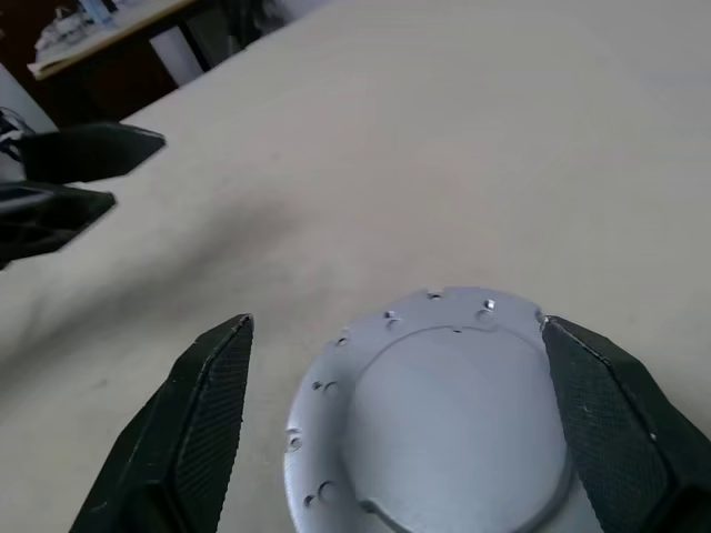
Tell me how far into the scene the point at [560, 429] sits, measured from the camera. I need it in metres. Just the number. 0.093
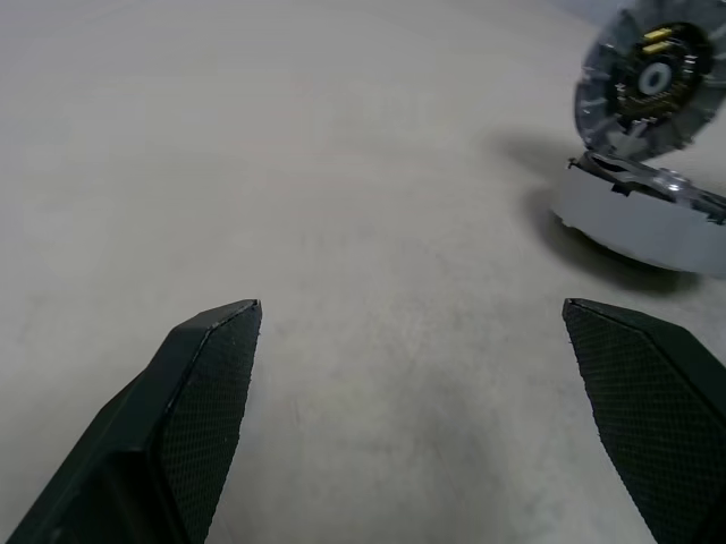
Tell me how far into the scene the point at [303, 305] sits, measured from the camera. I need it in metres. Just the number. 0.154
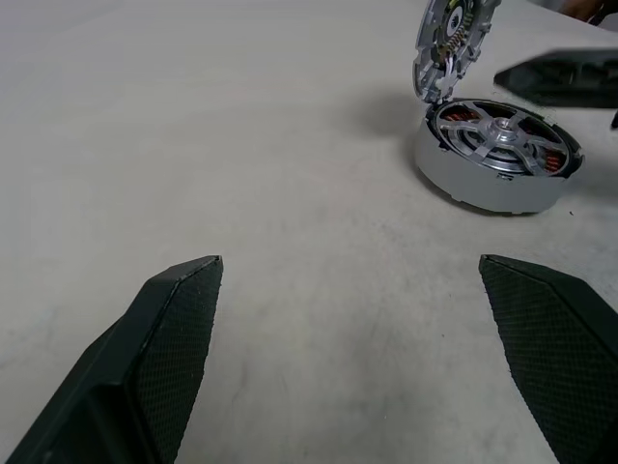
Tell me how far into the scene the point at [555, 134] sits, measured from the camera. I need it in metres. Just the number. 0.210
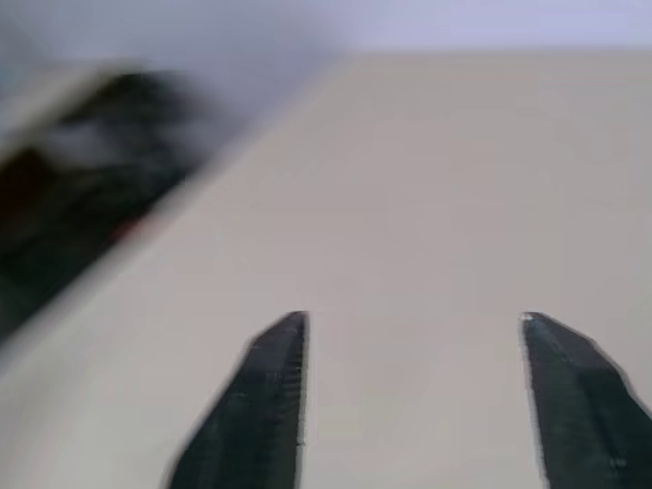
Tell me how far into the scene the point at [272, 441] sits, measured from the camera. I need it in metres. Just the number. 0.070
